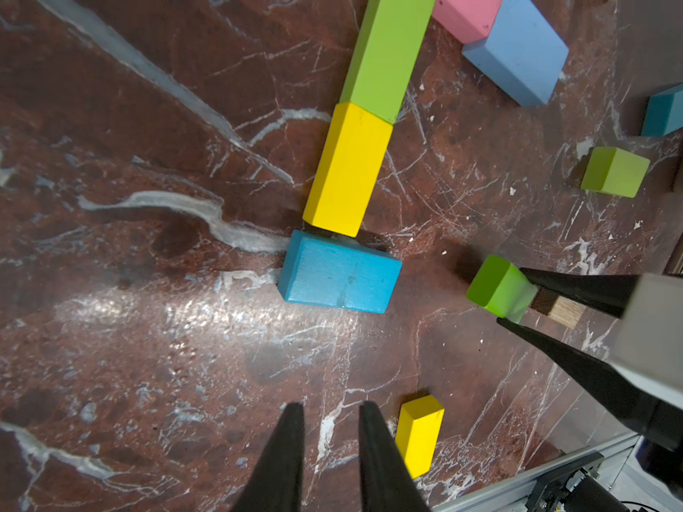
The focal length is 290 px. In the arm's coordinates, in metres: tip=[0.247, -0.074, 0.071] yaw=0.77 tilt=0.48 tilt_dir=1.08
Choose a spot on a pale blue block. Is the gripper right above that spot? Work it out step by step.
Pale blue block: pixel (335, 274)
Going straight down, the gripper lands at: (278, 322)
Offset right in the image ≈ 0.024 m
Offset up in the image ≈ 0.026 m
Image right, in the arm's axes = (cos(yaw), sin(yaw)) = (cos(0.77), sin(0.77)) = (0.718, 0.696)
Image up, in the arm's axes = (-sin(yaw), cos(yaw)) = (-0.696, 0.718)
Move = offset right × image right + offset up × image up = 0.024 × (0.718, 0.696) + 0.026 × (-0.696, 0.718) = (-0.001, 0.035) m
Target = tip + move = (0.247, -0.074) + (-0.001, 0.035) = (0.246, -0.039) m
Distance to move = √((-0.001)² + 0.035²) = 0.035 m
Lined up (within 0.02 m)? 0.035 ≥ 0.02, so no
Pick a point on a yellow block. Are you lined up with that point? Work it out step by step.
Yellow block: pixel (357, 137)
Going straight down, the gripper lands at: (278, 322)
Offset right in the image ≈ 0.035 m
Offset up in the image ≈ 0.083 m
Image right, in the arm's axes = (cos(yaw), sin(yaw)) = (cos(0.77), sin(0.77)) = (0.718, 0.696)
Image up, in the arm's axes = (-sin(yaw), cos(yaw)) = (-0.696, 0.718)
Move = offset right × image right + offset up × image up = 0.035 × (0.718, 0.696) + 0.083 × (-0.696, 0.718) = (-0.033, 0.084) m
Target = tip + move = (0.247, -0.074) + (-0.033, 0.084) = (0.214, 0.010) m
Distance to move = √((-0.033)² + 0.084²) = 0.090 m
Lined up (within 0.02 m)? 0.090 ≥ 0.02, so no
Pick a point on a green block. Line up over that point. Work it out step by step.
Green block: pixel (395, 22)
Going straight down, the gripper lands at: (278, 322)
Offset right in the image ≈ 0.050 m
Offset up in the image ≈ 0.124 m
Image right, in the arm's axes = (cos(yaw), sin(yaw)) = (cos(0.77), sin(0.77)) = (0.718, 0.696)
Image up, in the arm's axes = (-sin(yaw), cos(yaw)) = (-0.696, 0.718)
Move = offset right × image right + offset up × image up = 0.050 × (0.718, 0.696) + 0.124 × (-0.696, 0.718) = (-0.050, 0.124) m
Target = tip + move = (0.247, -0.074) + (-0.050, 0.124) = (0.197, 0.050) m
Distance to move = √((-0.050)² + 0.124²) = 0.134 m
Lined up before moving (within 0.02 m)? 0.134 ≥ 0.02, so no
